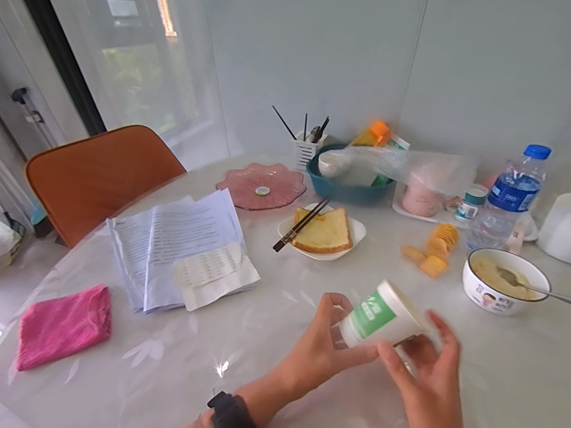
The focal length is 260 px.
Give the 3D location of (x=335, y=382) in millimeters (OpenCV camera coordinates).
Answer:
(67, 226, 347)

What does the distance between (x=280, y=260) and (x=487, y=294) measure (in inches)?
13.72

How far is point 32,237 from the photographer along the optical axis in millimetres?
1542

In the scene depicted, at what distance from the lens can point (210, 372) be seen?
1.194ft

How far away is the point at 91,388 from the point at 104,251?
0.897 feet

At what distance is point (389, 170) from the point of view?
58.1 centimetres

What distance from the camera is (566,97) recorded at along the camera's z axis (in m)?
0.56

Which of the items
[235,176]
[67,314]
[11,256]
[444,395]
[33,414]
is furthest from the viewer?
[11,256]

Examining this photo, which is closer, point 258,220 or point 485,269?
point 485,269

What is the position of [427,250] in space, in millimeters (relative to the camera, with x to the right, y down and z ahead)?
(286, 73, 522)

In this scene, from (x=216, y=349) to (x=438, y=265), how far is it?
413 mm

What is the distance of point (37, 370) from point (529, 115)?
1047 millimetres

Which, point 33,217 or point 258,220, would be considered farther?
point 33,217

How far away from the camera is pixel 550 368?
1.170ft

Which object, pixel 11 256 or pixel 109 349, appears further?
pixel 11 256

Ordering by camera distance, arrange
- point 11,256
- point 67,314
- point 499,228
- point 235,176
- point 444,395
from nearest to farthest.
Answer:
1. point 444,395
2. point 67,314
3. point 499,228
4. point 235,176
5. point 11,256

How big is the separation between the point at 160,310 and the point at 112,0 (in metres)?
2.27

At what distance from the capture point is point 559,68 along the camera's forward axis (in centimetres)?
55.1

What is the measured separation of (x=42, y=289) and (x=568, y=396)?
2.675ft

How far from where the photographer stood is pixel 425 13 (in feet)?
1.85

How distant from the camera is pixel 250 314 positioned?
43.3cm

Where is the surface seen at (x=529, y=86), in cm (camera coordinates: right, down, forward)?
(55.2, -28.8, 58.7)

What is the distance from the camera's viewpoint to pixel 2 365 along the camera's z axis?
0.36 metres
